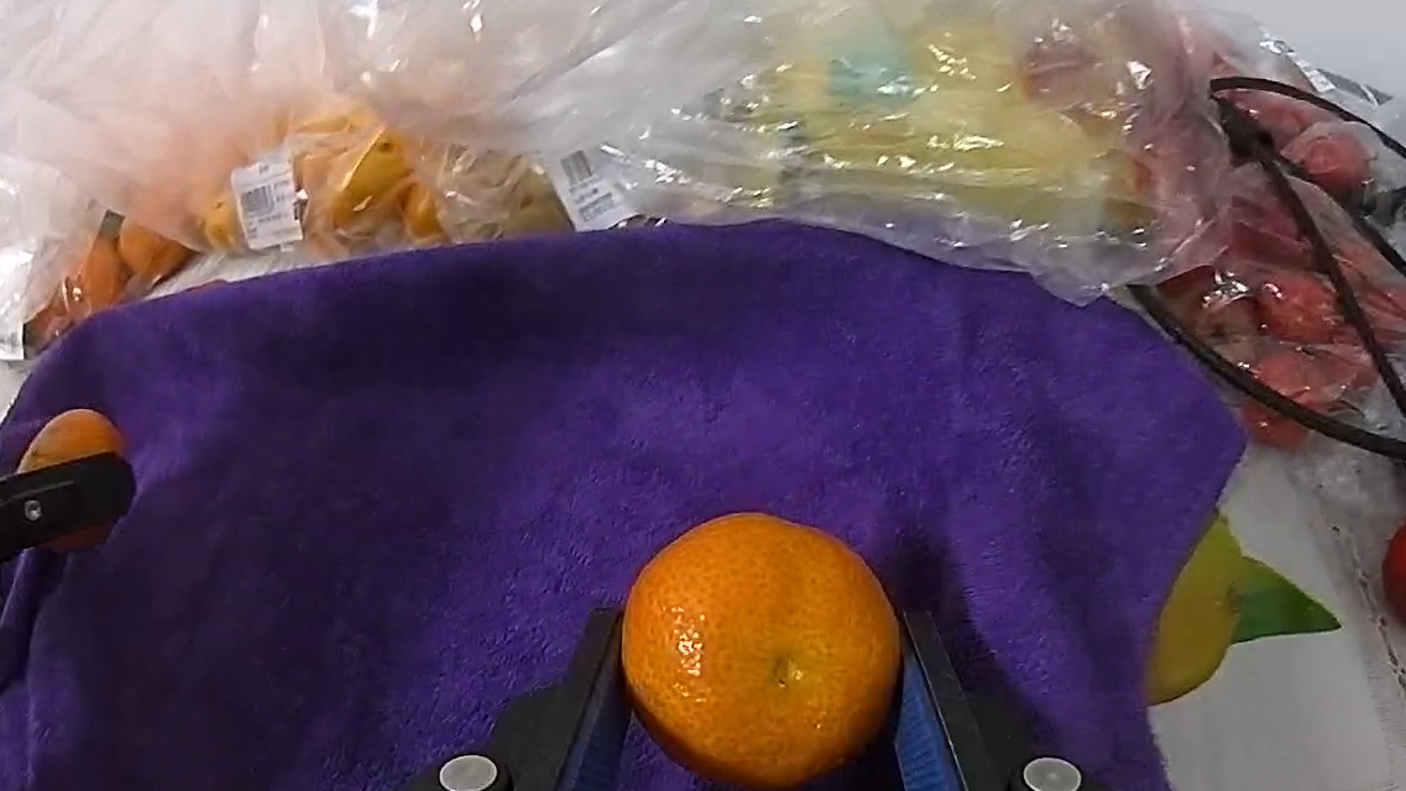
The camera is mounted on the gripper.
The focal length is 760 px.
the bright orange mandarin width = 4 centimeters
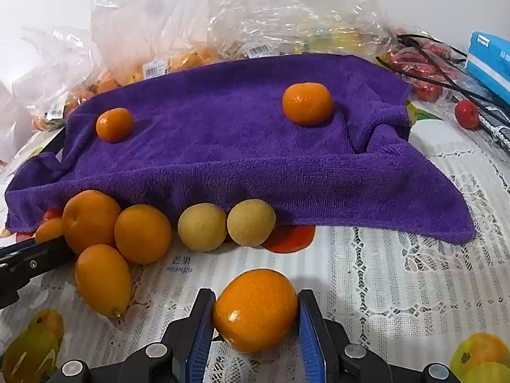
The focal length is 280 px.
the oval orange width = 3 centimeters
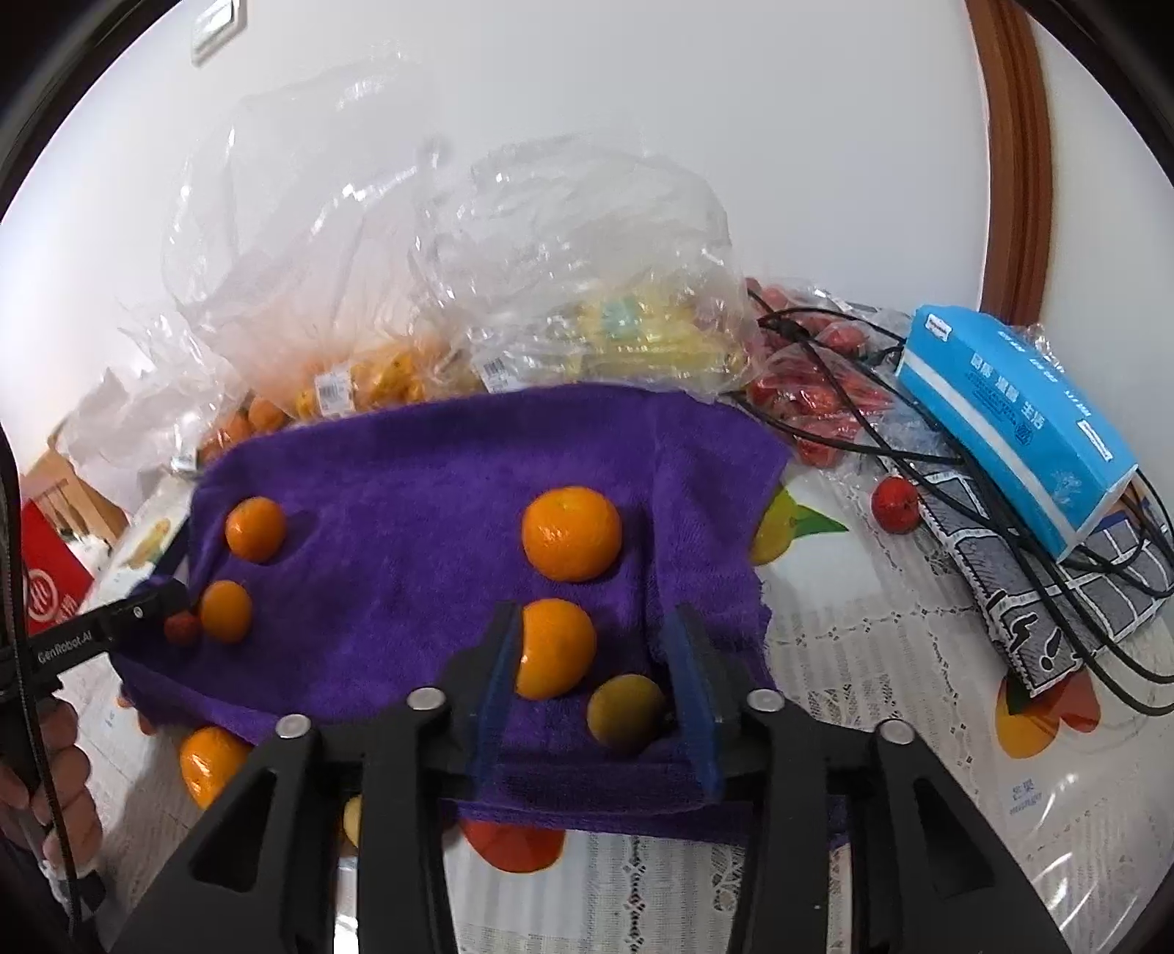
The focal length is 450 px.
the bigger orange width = 4 centimeters
